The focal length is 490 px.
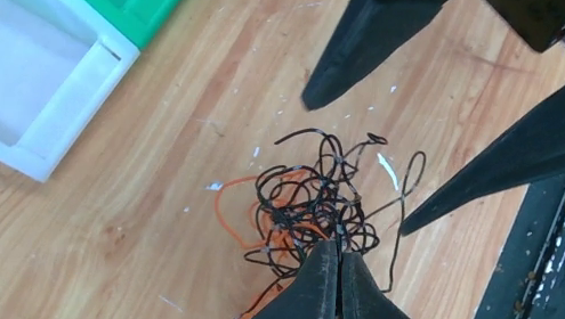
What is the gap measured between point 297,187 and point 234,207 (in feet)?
0.168

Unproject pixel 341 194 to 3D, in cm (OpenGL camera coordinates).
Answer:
(4.8, -2.8, -38.6)

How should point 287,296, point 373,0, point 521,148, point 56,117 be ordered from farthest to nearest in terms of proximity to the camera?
point 56,117
point 373,0
point 521,148
point 287,296

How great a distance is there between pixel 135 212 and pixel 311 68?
0.593 ft

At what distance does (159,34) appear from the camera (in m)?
0.428

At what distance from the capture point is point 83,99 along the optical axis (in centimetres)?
37.4

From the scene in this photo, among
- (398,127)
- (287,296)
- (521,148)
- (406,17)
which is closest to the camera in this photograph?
(287,296)

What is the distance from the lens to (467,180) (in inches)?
5.39

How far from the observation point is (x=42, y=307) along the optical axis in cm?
37.0

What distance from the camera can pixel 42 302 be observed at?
371 millimetres

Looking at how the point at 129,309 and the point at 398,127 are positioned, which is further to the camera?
the point at 398,127

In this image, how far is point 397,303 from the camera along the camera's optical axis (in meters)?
0.364

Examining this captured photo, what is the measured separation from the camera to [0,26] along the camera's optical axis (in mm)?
429

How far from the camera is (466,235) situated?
37.7cm

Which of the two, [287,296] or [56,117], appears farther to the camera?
[56,117]

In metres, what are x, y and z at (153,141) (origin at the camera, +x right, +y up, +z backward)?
(-0.099, 0.013, -0.403)

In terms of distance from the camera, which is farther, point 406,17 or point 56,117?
point 56,117

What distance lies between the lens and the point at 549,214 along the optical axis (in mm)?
383

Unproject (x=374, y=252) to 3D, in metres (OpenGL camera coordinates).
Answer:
(0.072, -0.072, -0.375)

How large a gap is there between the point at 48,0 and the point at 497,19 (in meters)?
0.356

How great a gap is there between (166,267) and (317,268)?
278 mm

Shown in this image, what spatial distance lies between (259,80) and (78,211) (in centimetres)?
17.3

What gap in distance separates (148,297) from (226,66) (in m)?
0.192
